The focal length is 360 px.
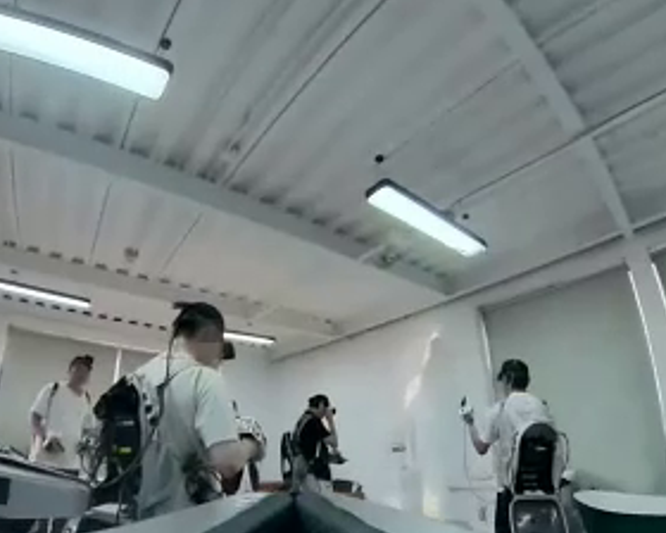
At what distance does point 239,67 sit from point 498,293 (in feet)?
10.981

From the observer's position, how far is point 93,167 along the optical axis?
196.2 cm

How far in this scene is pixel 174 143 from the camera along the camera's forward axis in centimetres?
216.0

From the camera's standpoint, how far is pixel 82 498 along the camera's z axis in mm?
178

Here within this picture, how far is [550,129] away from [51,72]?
297.9cm

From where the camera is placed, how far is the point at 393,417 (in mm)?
4188

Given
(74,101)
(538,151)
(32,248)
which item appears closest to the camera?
(74,101)

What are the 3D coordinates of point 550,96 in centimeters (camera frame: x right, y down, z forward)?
(116.3, -92.6, 174.9)

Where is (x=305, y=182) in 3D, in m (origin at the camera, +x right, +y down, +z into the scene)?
(-0.192, -0.613, 2.597)

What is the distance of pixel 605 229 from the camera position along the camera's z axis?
289.0 centimetres

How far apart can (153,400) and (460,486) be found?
297.8 centimetres

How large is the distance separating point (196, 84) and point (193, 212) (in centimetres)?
124.3

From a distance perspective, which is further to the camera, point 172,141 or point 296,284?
point 296,284

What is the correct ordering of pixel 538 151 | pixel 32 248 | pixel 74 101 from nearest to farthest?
pixel 74 101 → pixel 538 151 → pixel 32 248

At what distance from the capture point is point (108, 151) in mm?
2056

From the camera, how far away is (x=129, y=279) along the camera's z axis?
12.148ft

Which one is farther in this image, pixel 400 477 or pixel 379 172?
pixel 400 477

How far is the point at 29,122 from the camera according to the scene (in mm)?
1757

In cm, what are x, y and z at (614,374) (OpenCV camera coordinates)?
(254.5, 87.7, 272.8)

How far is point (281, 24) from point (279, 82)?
327 millimetres

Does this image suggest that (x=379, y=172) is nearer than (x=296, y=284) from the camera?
Yes

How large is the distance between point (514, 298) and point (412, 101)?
262.7cm

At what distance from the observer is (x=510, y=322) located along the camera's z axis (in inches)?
146.61
